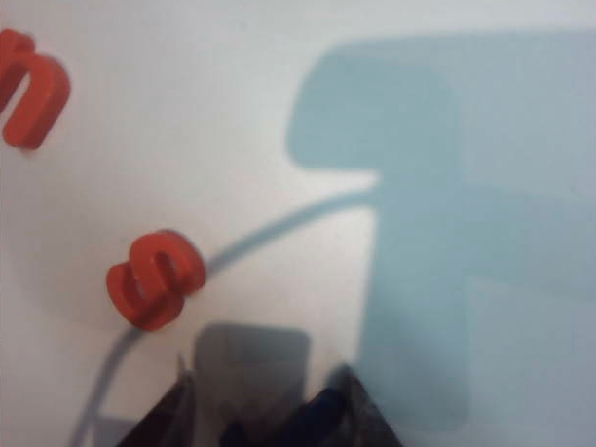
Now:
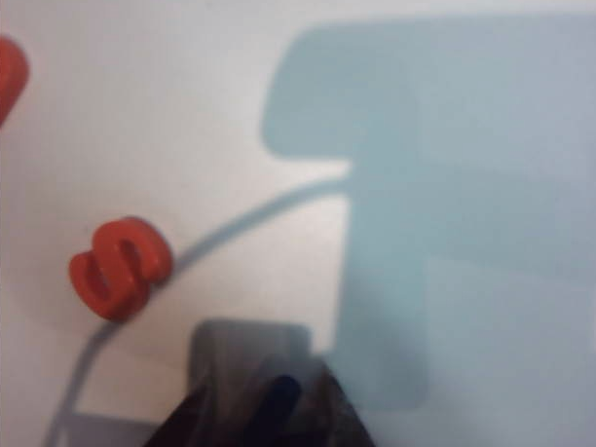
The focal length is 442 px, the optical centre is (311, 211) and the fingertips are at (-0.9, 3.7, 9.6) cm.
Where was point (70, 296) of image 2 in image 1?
[106, 305]
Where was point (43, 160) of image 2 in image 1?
[84, 172]
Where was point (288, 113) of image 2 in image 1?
[314, 127]
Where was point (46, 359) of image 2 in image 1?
[76, 363]
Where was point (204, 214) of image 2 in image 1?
[234, 224]
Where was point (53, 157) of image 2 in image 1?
[93, 170]
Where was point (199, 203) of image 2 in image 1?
[230, 216]
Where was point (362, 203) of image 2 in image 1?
[389, 216]
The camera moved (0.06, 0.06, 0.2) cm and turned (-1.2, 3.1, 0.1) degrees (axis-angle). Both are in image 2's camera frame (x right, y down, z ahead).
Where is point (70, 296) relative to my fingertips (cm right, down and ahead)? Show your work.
Same point in image 1: (106, 305)
Lens distortion: small
Without the rotation = (106, 305) rotated by (1.2, -3.1, -0.1) degrees = (77, 298)
Shift in x = 77 − 70 = 7 px, too small to triangulate
Estimated depth ≈ 11.3 cm
Right of the camera = (x − centre x) × depth / focal length = (70 − 311) × 11.3 / 442 = -6.2 cm
Down from the camera = (y − centre y) × depth / focal length = (296 − 211) × 11.3 / 442 = 2.2 cm
Offset = (right, down, depth) − fingertips = (-6.2, 2.2, 11.3) − (-0.9, 3.7, 9.6) = (-5.3, -1.5, 1.7) cm
Would closing now pinch that exact spot? no
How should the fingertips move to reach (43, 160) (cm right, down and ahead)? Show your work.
Same point in image 1: (84, 172)
Lens distortion: small
Without the rotation = (84, 172) rotated by (1.2, -3.1, -0.1) degrees = (52, 162)
Shift in x = 52 − 43 = 9 px, too small to triangulate
Estimated depth ≈ 11.0 cm
Right of the camera = (x − centre x) × depth / focal length = (43 − 311) × 11.0 / 442 = -6.7 cm
Down from the camera = (y − centre y) × depth / focal length = (160 − 211) × 11.0 / 442 = -1.3 cm
Offset = (right, down, depth) − fingertips = (-6.7, -1.3, 11.0) − (-0.9, 3.7, 9.6) = (-5.8, -5.0, 1.4) cm
Would closing now pinch that exact spot? no
